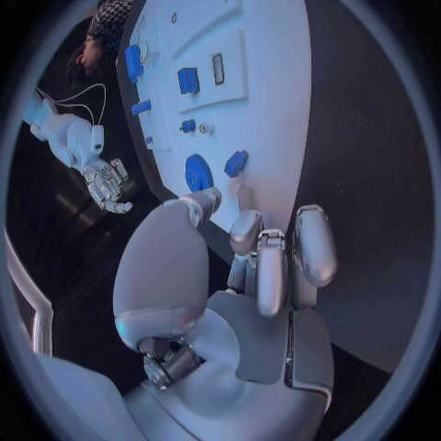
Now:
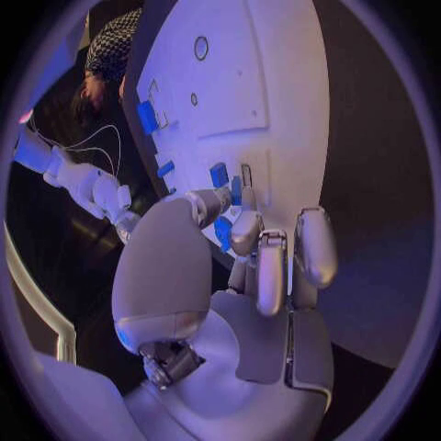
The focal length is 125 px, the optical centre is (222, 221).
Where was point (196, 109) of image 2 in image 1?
[175, 27]
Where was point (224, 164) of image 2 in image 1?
[195, 69]
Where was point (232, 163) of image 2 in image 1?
[204, 63]
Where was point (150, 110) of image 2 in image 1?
[137, 53]
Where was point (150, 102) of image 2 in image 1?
[138, 44]
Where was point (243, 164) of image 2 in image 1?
[214, 58]
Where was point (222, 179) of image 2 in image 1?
[191, 82]
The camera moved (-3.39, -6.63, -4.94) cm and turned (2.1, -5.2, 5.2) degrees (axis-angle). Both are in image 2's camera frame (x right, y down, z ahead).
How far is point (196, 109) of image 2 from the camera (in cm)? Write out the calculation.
Match in image 1: (175, 27)
Lens distortion: too large to triangulate
Depth ≈ 13.1 cm
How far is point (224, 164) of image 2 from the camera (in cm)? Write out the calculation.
Match in image 1: (195, 69)
Lens distortion: too large to triangulate
Depth ≈ 14.8 cm
